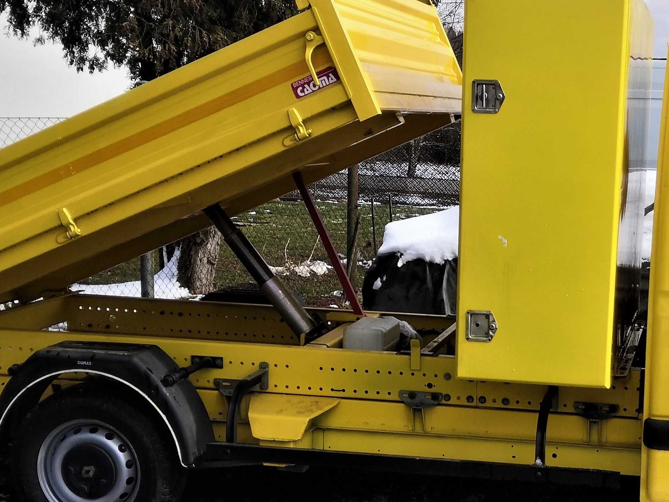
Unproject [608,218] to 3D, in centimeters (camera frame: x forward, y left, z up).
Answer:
(394, -108, 13)

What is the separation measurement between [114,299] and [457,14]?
59.4 feet

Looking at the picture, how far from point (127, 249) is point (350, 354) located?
1.59 metres

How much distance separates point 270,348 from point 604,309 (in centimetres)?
167

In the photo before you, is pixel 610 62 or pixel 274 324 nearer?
pixel 610 62

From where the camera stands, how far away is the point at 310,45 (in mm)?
4190

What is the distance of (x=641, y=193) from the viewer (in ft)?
15.4

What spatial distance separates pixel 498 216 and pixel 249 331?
2.40m

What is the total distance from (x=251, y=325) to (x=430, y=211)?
11133 mm

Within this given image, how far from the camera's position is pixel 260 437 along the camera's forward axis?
4805 millimetres

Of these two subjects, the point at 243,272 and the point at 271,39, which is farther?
the point at 243,272

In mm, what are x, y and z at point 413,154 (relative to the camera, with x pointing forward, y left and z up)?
(14399, -1119, 1371)

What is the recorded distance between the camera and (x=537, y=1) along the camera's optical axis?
12.9 ft

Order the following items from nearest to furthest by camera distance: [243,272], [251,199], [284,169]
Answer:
1. [284,169]
2. [251,199]
3. [243,272]

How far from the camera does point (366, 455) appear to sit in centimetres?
479

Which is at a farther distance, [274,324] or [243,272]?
[243,272]

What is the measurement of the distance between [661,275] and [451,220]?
177 inches

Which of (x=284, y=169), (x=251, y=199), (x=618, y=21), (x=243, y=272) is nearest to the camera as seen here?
(x=618, y=21)

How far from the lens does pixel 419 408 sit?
4.64 meters

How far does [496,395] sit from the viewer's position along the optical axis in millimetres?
4496

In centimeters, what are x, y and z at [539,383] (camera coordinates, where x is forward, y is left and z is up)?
(421, -86, -56)

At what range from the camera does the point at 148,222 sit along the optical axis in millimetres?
4853

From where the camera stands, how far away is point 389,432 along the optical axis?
15.5 feet
